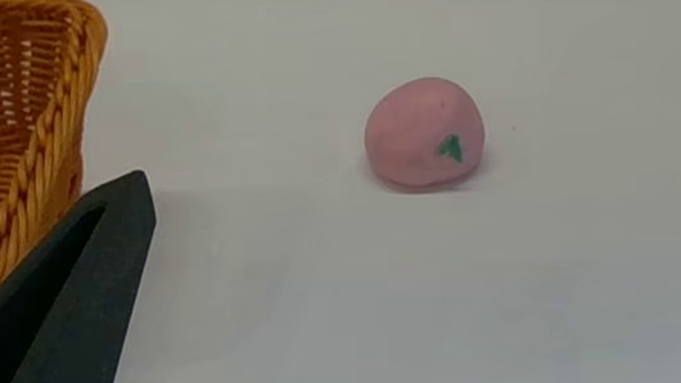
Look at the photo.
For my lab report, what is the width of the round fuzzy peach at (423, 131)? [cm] 6.1
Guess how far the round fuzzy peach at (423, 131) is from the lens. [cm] 40.9
